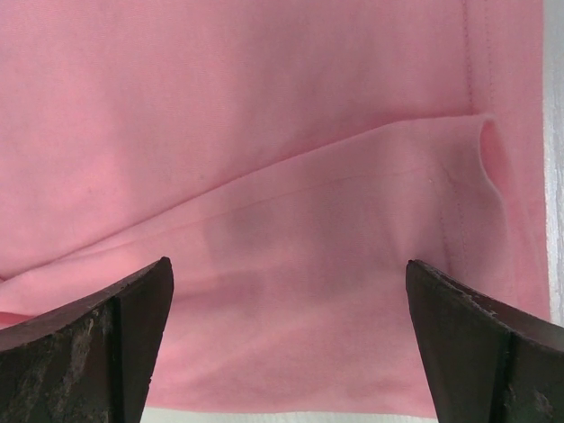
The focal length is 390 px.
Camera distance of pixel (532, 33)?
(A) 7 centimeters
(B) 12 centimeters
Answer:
B
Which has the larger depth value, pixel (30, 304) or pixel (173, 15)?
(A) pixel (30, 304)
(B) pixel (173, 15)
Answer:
A
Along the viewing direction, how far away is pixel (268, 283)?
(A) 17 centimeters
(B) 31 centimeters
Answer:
A
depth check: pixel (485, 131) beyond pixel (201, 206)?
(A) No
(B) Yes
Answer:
A
